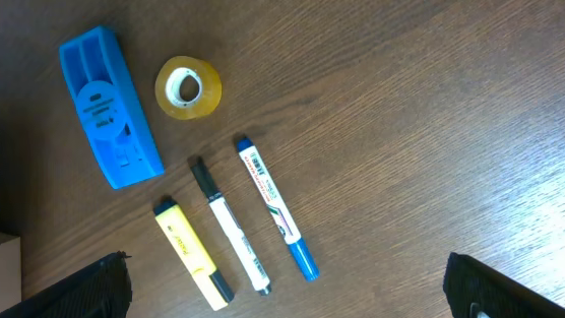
By my estimate, the spot at pixel (360,99) is 0.273 m from the camera.
The spot at pixel (450,179) has a depth from the camera of 0.267 m.
Going straight from the spot at pixel (450,179) to the spot at pixel (188,174) covers 0.236 m.
The distance between the camera and the spot at pixel (188,174) comes out to 0.322 m.
The spot at pixel (185,59) and the spot at pixel (360,99) sit about 0.154 m from each other.
The picture puts the spot at pixel (381,45) at a depth of 0.262 m.
The distance separating the spot at pixel (381,45) and the spot at pixel (227,52) is roughly 0.133 m.
